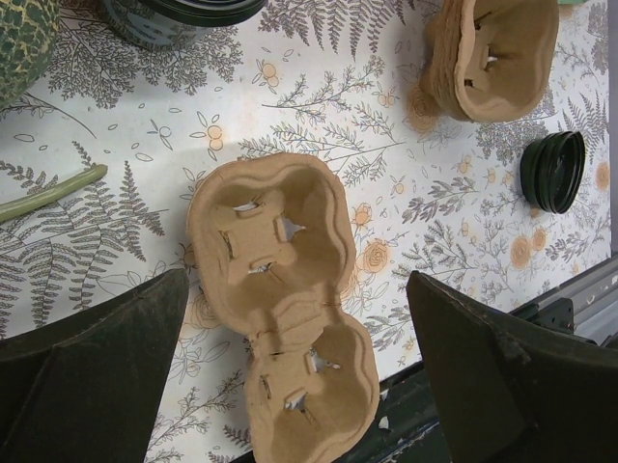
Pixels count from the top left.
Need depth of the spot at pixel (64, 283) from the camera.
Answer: 8.4 inches.
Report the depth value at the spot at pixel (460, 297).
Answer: 4.5 inches.
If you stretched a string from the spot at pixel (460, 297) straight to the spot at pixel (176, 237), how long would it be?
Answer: 7.2 inches.
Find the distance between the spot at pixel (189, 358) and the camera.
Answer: 9.9 inches.
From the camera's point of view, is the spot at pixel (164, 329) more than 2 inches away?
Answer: Yes.
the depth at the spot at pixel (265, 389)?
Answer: 10.9 inches.
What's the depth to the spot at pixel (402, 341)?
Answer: 13.8 inches.
